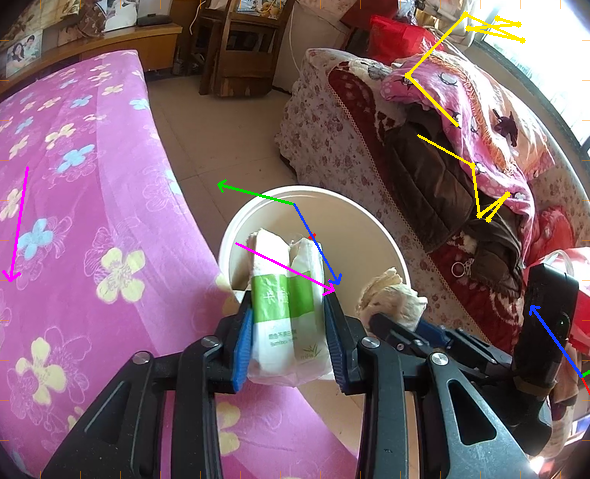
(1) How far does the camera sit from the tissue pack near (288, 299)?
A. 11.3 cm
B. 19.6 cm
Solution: A.
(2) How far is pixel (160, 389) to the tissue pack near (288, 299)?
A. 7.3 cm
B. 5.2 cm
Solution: A.
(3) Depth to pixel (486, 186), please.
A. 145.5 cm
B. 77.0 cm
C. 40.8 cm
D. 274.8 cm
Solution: C.
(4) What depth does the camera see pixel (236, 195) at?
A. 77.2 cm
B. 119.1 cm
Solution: A.
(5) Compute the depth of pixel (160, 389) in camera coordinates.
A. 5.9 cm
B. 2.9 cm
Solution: A.
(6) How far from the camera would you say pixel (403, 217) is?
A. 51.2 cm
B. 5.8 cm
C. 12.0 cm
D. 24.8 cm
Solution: A.
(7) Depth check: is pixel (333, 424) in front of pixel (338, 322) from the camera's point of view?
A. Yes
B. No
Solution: B.
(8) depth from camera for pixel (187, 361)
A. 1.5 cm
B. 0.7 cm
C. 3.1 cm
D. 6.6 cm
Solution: D.
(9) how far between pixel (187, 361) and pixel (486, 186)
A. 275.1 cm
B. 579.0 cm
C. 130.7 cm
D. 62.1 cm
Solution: D.
